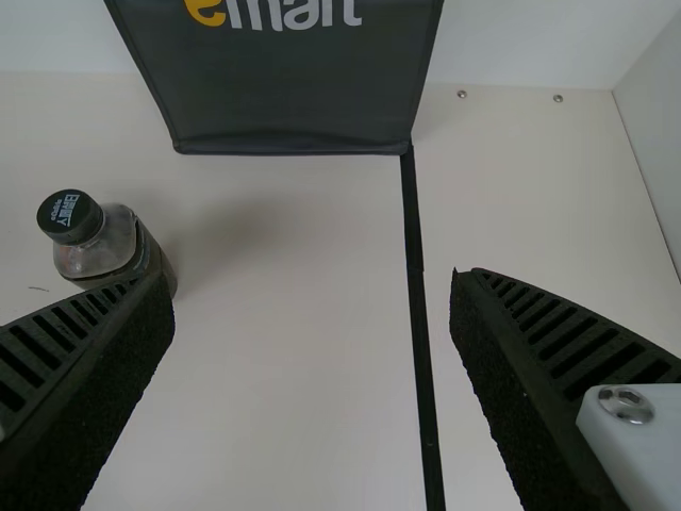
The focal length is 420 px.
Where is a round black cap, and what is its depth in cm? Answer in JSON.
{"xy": [69, 217], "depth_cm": 30.0}
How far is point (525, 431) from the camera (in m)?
0.072
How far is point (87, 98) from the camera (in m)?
0.561
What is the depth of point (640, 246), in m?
0.502
